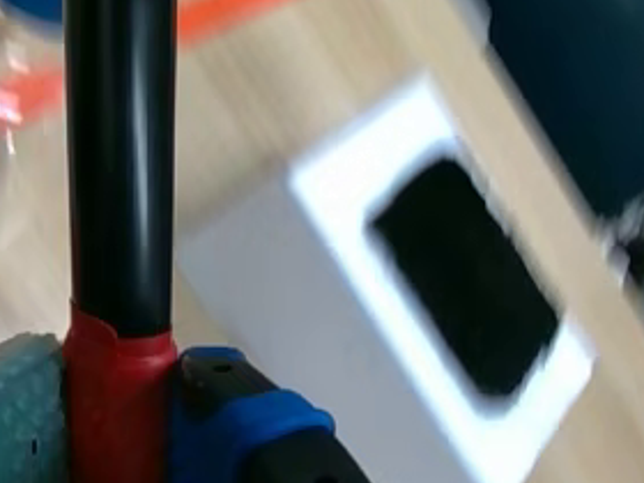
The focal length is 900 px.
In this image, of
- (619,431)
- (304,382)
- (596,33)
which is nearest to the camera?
(304,382)

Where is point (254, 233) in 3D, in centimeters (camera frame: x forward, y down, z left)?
(35.6, -0.3, 2.7)

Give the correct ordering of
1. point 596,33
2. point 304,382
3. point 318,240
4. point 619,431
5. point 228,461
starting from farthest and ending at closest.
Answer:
1. point 596,33
2. point 619,431
3. point 304,382
4. point 318,240
5. point 228,461

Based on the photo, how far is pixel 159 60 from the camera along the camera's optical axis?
0.101 meters

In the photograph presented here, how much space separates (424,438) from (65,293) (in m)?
0.152

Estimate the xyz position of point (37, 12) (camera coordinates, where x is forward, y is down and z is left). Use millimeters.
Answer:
(233, -59, 73)

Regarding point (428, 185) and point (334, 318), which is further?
point (428, 185)

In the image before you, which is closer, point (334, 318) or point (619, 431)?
point (334, 318)

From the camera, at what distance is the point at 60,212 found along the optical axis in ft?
1.166

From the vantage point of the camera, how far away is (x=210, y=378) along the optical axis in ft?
0.355

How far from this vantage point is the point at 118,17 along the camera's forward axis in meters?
0.097

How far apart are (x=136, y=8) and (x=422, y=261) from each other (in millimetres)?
279

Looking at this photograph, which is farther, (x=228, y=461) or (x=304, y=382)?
(x=304, y=382)

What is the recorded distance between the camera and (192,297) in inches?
15.23

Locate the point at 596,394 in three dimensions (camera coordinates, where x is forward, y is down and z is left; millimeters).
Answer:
(578, 96, -170)

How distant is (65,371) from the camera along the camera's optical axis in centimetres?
11.2

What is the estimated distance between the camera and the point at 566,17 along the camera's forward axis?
68.6 cm

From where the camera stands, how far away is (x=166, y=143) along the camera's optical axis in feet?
0.344

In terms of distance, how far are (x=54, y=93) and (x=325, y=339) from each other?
15.2cm

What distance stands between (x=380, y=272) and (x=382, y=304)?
1.3cm

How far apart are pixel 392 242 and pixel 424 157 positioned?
52mm

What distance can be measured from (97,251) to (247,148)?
33.9cm

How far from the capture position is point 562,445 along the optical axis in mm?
535
